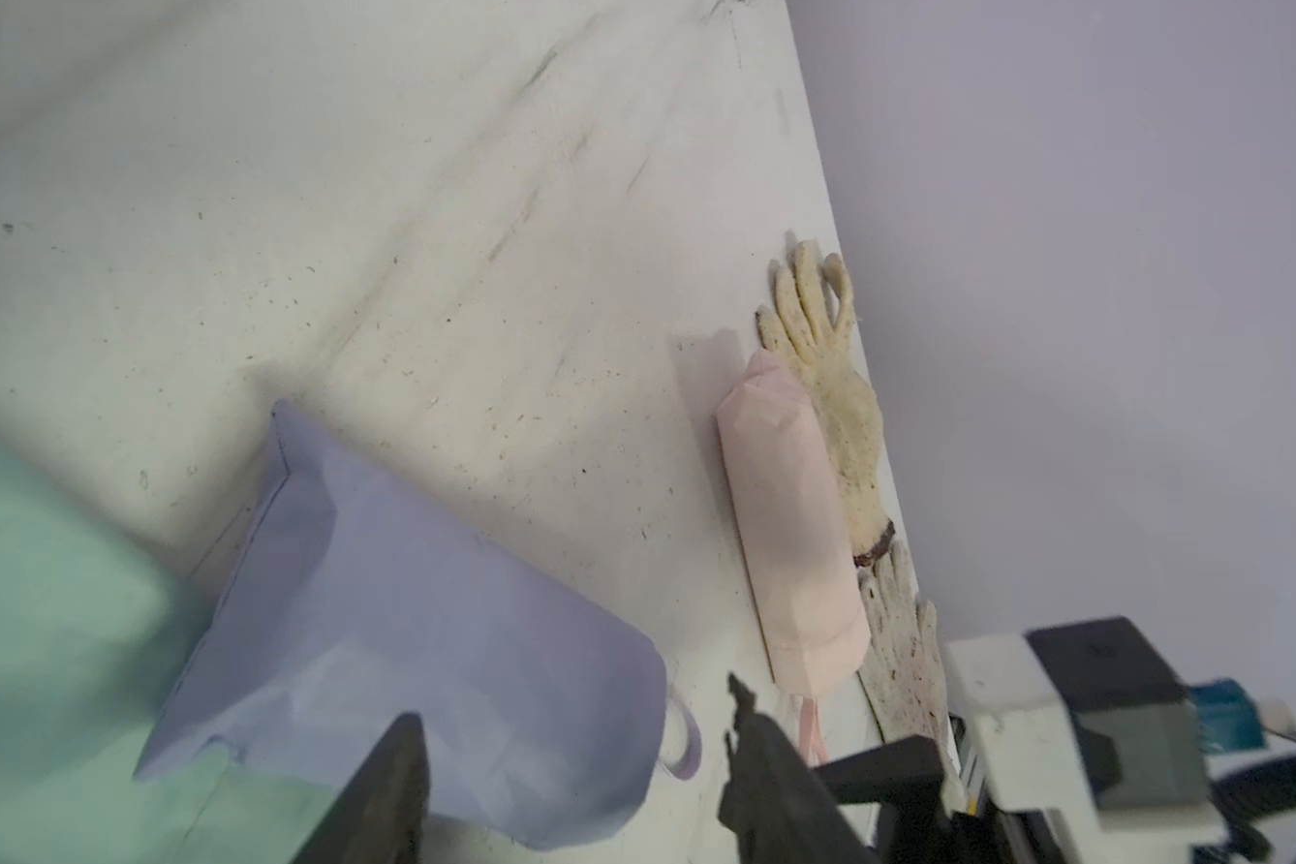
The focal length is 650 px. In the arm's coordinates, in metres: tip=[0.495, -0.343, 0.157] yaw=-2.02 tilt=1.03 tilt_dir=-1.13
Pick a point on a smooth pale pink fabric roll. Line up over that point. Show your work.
Smooth pale pink fabric roll: at (786, 536)
Where the gripper would land: (308, 678)
Gap right in the image ≈ 0.252 m
Gap up in the image ≈ 0.039 m
Image right, in the arm's axes = (cos(yaw), sin(yaw)) = (cos(-2.02), sin(-2.02)) = (-0.434, -0.901)
Image up, in the arm's axes = (-sin(yaw), cos(yaw)) = (0.901, -0.434)
Move = gap right × image right + gap up × image up = 0.252 × (-0.434, -0.901) + 0.039 × (0.901, -0.434) = (-0.074, -0.244) m
Goal = tip + move = (0.495, -0.343) + (-0.074, -0.244) = (0.421, -0.587) m
Length of the move = √((-0.074)² + (-0.244)²) = 0.255 m
Lined up before moving (within 0.02 m)? 0.255 ≥ 0.02, so no
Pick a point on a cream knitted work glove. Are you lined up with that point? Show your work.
Cream knitted work glove: at (827, 375)
Where the gripper would land: (308, 678)
Gap right in the image ≈ 0.361 m
Gap up in the image ≈ 0.147 m
Image right, in the arm's axes = (cos(yaw), sin(yaw)) = (cos(-2.02), sin(-2.02)) = (-0.434, -0.901)
Image up, in the arm's axes = (-sin(yaw), cos(yaw)) = (0.901, -0.434)
Move = gap right × image right + gap up × image up = 0.361 × (-0.434, -0.901) + 0.147 × (0.901, -0.434) = (-0.024, -0.389) m
Goal = tip + move = (0.495, -0.343) + (-0.024, -0.389) = (0.471, -0.732) m
Length of the move = √((-0.024)² + (-0.389)²) = 0.390 m
Lined up (within 0.02 m)? 0.390 ≥ 0.02, so no
